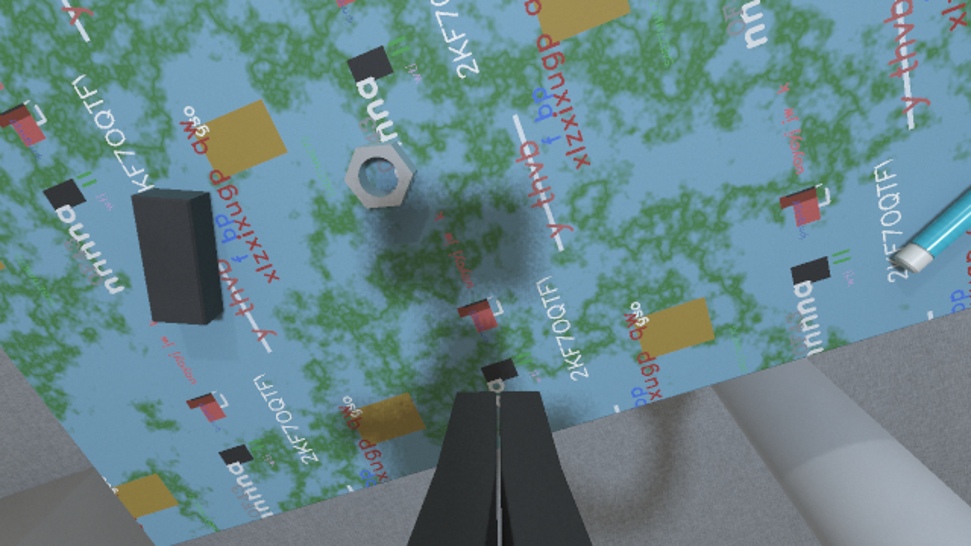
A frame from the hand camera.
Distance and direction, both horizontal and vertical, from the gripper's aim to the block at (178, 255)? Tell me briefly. Slide 14 cm left and 1 cm up.
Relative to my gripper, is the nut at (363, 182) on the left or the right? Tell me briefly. Left, that's it.
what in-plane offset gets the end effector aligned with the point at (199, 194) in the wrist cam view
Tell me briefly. Correction is 13 cm left and 3 cm up.
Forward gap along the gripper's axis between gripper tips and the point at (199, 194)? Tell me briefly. 12 cm ahead.
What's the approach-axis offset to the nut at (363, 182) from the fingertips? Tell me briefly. 12 cm from the fingertips.
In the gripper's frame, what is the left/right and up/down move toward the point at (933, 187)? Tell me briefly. Go 19 cm right and 3 cm up.
